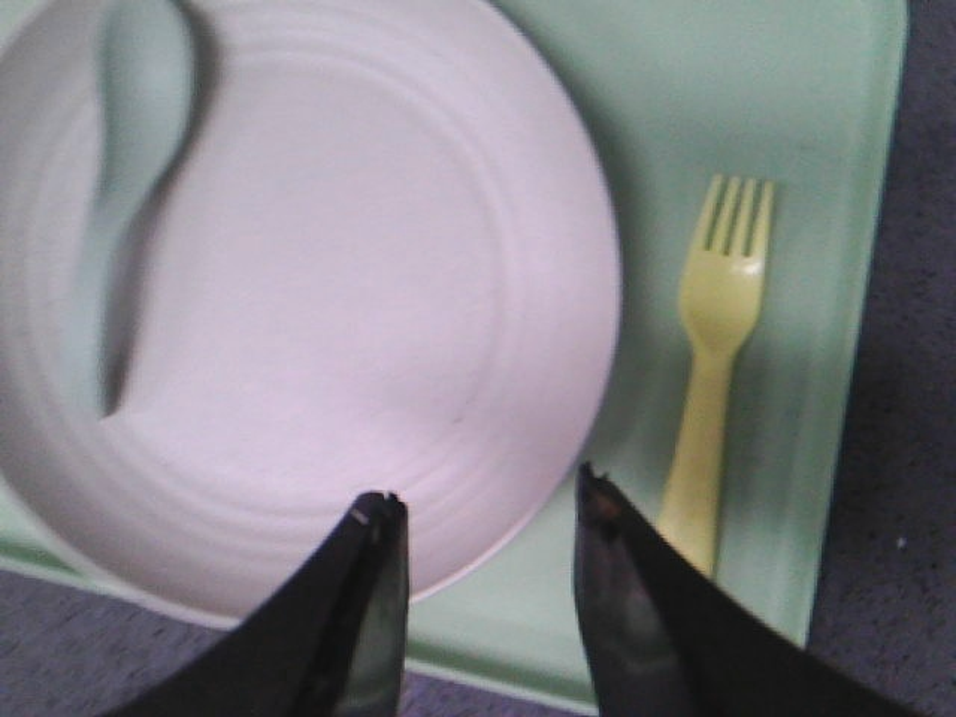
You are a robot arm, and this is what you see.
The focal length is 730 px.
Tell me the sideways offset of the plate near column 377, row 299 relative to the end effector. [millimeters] Left: 38 mm.
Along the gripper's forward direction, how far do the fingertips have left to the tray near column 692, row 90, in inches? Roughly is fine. 7 in.
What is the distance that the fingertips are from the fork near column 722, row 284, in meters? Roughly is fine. 0.16 m.
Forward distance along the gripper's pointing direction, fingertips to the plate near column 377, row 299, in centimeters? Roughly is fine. 15 cm.
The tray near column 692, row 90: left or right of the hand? Right.
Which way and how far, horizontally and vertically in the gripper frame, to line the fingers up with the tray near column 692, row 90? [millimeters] Right: 70 mm and up: 62 mm.
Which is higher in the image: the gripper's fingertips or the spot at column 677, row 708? The gripper's fingertips.
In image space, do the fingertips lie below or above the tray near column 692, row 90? Below.
